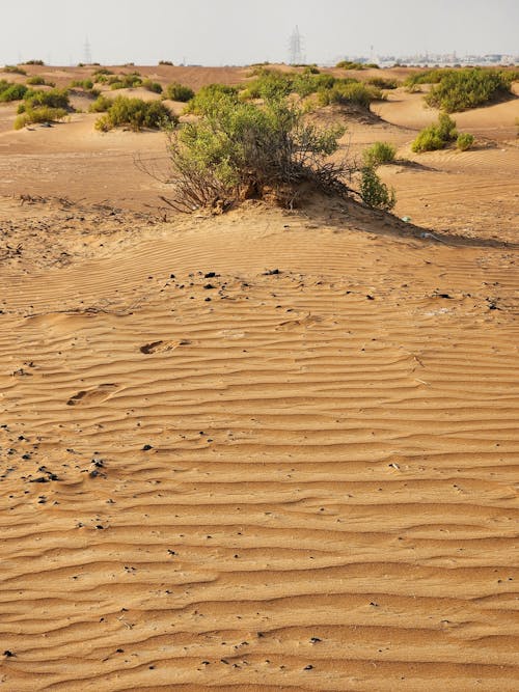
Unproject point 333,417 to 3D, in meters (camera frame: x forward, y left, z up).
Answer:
(4.93, -0.46, -0.45)

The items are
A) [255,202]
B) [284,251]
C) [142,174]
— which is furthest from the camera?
[142,174]

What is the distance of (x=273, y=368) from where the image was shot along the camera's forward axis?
18.5 ft

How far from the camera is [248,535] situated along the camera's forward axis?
379 cm

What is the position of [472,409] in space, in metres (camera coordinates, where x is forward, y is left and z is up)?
(5.02, -1.36, -0.40)

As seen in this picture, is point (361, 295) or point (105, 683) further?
point (361, 295)

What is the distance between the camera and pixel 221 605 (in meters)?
3.33

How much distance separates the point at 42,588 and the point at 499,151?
16861 millimetres

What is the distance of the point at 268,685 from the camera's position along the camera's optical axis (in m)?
2.89

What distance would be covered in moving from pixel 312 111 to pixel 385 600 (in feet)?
66.2

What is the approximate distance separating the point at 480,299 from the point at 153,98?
25.7m

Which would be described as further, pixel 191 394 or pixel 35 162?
pixel 35 162

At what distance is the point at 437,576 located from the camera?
11.4ft

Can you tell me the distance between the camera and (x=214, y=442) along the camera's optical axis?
4.67 metres

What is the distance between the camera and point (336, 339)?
20.0ft

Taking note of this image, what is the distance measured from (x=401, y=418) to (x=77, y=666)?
101 inches

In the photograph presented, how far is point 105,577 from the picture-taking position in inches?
140

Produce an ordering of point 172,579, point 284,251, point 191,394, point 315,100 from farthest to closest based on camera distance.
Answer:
1. point 315,100
2. point 284,251
3. point 191,394
4. point 172,579

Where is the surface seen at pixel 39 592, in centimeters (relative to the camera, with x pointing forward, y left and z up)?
(349, 97, -110)

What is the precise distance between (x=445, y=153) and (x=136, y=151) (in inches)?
304

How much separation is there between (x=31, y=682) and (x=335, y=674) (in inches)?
45.2

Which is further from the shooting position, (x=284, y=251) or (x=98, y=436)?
(x=284, y=251)

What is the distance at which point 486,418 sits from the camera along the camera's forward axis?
4902 millimetres
